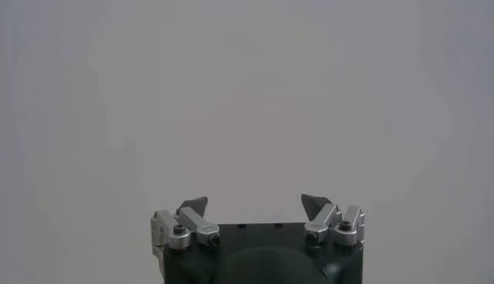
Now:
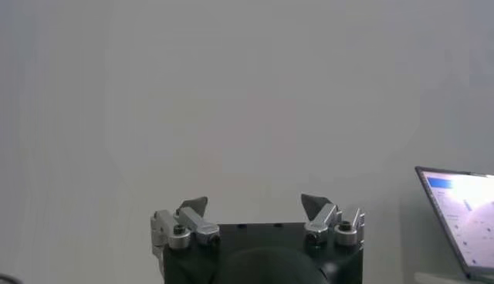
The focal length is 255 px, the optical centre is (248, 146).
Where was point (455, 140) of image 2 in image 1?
out of view
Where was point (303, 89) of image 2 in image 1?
[401, 121]
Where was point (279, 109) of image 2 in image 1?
[370, 150]
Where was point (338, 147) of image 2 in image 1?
[466, 200]
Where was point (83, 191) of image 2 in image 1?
[131, 267]
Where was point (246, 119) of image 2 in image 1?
[325, 167]
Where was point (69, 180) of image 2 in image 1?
[116, 253]
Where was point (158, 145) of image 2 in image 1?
[215, 207]
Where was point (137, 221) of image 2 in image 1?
out of view
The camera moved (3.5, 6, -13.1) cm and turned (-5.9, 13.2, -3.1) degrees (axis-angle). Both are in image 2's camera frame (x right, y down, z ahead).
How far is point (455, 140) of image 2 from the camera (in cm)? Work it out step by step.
In image 1: out of view, so can't triangulate
Estimated depth ≈ 72.7 cm
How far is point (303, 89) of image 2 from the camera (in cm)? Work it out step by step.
In image 1: (401, 121)
Lens distortion: small
Without the rotation = (401, 121) rotated by (5.9, -13.2, 3.1) degrees = (333, 104)
Disparity in x = 333 - 303 = 30 px
Pixels from centre = 333 - 248 = 85 px
Depth = (focal length * move right - pixels from centre * move ahead) / disparity = (255 * 3.5 - 85 * (-13.1)) / 30 = (892.5 - (-1113.5)) / 30 = 2006 / 30 = 66.9 cm
